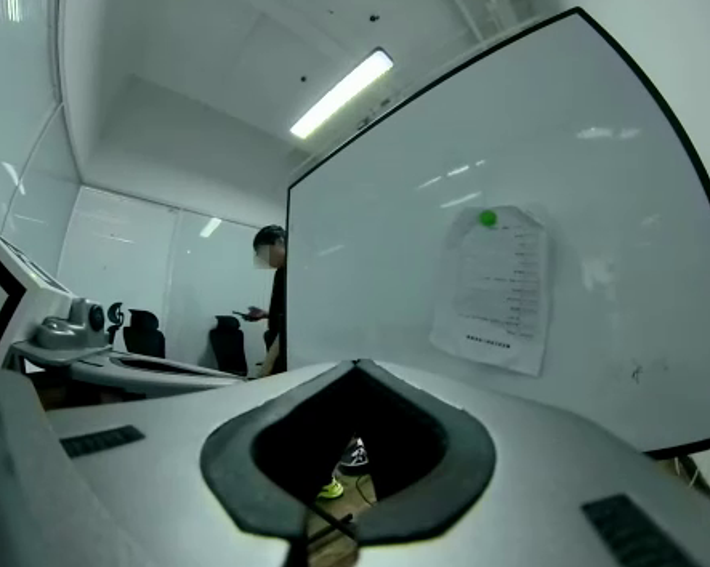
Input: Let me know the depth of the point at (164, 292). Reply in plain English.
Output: Seen from the camera, the point at (164, 292) lies at a depth of 2209 mm.
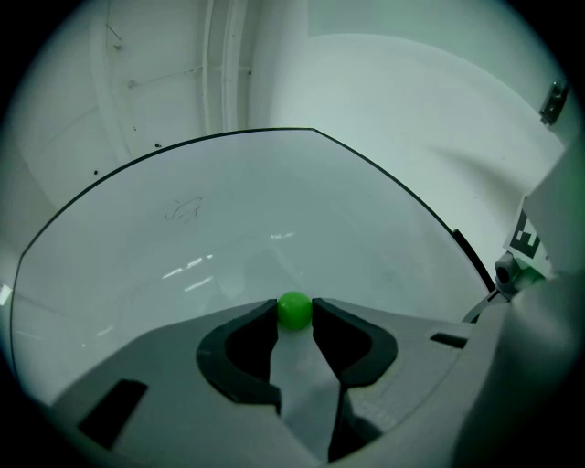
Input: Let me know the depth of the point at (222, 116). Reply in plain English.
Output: Seen from the camera, the point at (222, 116) lies at a depth of 1294 mm.
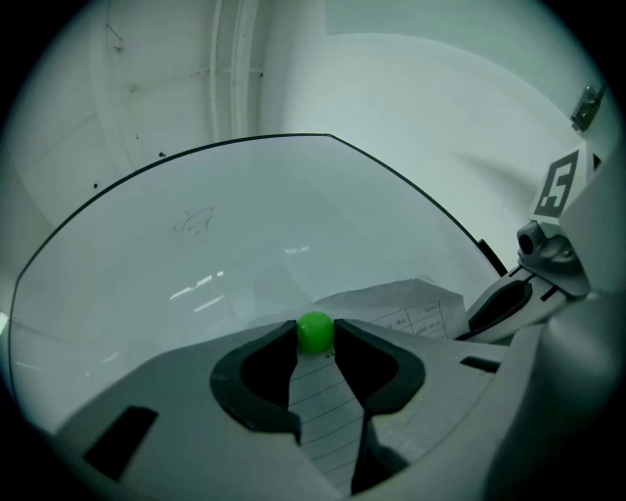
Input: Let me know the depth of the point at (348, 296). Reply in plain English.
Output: Seen from the camera, the point at (348, 296) lies at a depth of 126 mm.
